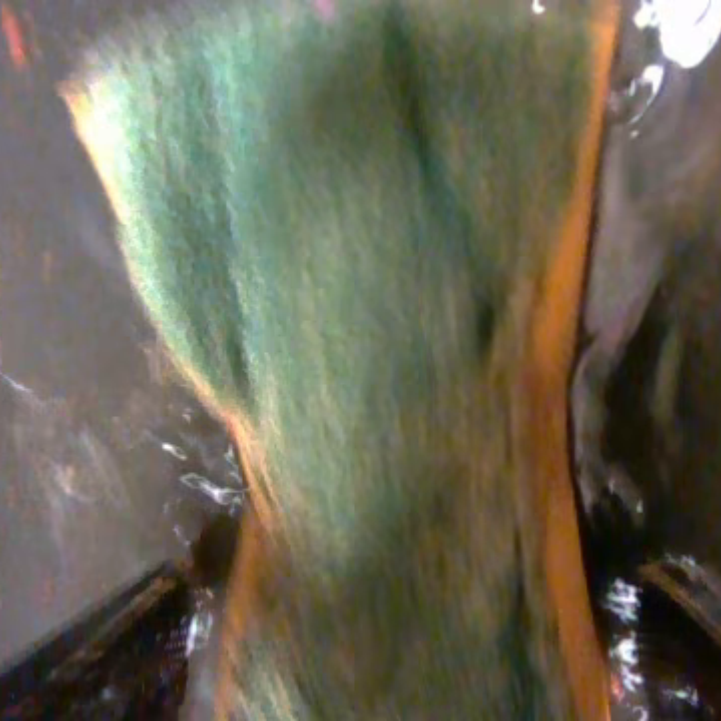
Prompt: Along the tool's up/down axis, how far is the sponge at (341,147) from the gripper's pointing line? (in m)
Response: up: 0.061 m

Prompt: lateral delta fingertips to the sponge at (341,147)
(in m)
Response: left: 0.009 m

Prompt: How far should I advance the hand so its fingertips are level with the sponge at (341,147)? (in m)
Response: 0.013 m

